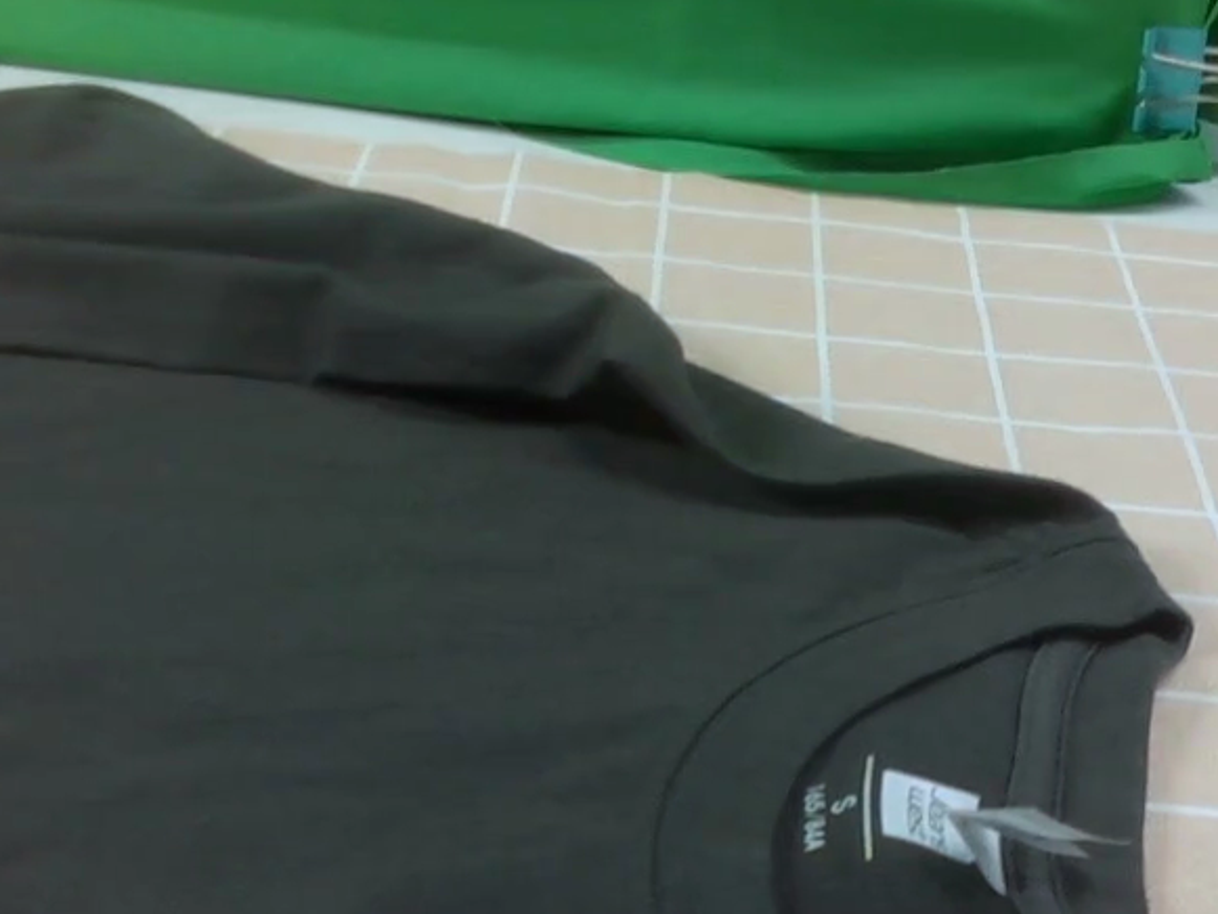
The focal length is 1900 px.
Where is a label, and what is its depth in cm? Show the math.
Position in the image: (921, 803)
Edges: (880, 793), (999, 849)
Size in the image = √((999 - 880)² + (849 - 793)²) = 132 px
Actual size ≈ 2.6 cm
Depth = focal length · actual size / size in the image = 1900 · 2.6 / 132 = 37.4 cm
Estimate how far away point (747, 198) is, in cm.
60.2
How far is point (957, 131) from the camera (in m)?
0.61
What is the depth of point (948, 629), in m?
0.41
